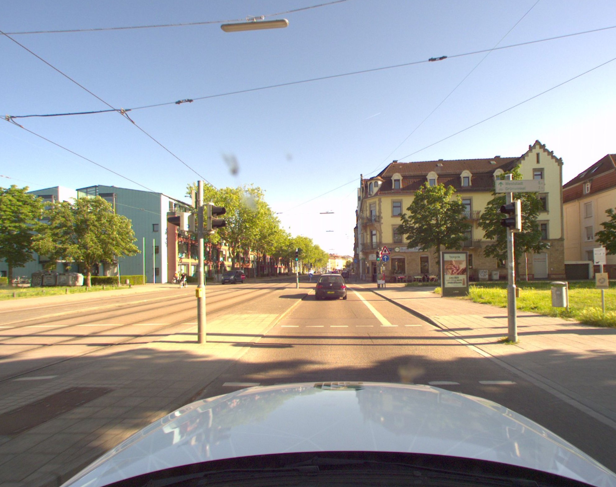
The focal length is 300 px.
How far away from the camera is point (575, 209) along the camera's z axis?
41900mm

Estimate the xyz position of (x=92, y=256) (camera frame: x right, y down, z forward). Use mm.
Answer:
(-19986, 1346, 30339)

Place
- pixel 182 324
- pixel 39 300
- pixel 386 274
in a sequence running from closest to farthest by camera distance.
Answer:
pixel 182 324 < pixel 39 300 < pixel 386 274

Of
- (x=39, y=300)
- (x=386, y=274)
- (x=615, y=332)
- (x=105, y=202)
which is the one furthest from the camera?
(x=386, y=274)

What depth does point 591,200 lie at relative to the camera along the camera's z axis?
38920 mm

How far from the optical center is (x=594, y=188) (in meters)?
38.5

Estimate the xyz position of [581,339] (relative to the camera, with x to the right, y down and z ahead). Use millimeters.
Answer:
(5533, 1895, 5494)

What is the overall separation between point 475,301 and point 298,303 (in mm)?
7935

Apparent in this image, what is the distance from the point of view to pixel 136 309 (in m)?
13.9

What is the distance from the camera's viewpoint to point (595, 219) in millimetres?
38072

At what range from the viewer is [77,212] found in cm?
3222

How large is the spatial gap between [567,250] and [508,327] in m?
50.6

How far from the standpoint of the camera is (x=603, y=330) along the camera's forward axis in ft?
20.1

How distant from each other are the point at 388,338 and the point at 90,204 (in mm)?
35394

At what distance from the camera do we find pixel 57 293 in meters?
26.7

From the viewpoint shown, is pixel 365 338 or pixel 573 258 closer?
pixel 365 338

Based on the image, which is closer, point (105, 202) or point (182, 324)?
point (182, 324)

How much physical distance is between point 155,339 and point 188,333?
2.48 feet

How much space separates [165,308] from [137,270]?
3798 cm

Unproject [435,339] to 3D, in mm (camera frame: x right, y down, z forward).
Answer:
(2891, 2136, 6461)

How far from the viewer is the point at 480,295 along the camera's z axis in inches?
540

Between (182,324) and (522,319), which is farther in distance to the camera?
(182,324)

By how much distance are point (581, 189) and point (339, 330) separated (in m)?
52.0
